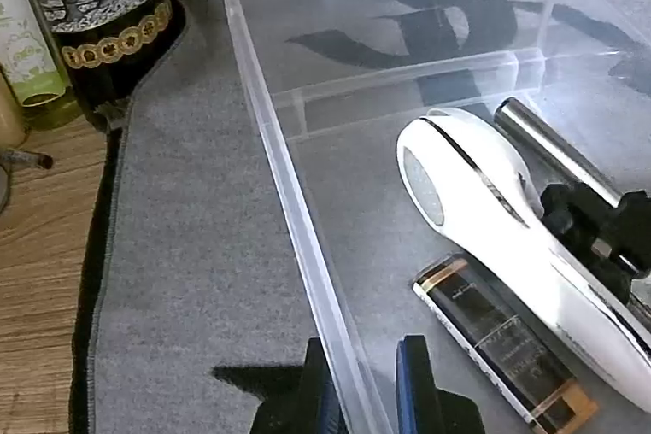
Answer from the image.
Query: Should someone behind the camera, looking the same way, grab the silver tube at (553,147) with their right or left hand to avoid reaching across their body?
Result: right
Query: Which side edge, left or right, could the dark flat bar at (501,343) reach with the shorter sideways trip?
Result: right
Query: If you guide a person facing the camera toward the silver tube at (553,147) by clock directions, with 12 straight ahead, is it closer to 9 o'clock or 3 o'clock?
Result: 9 o'clock
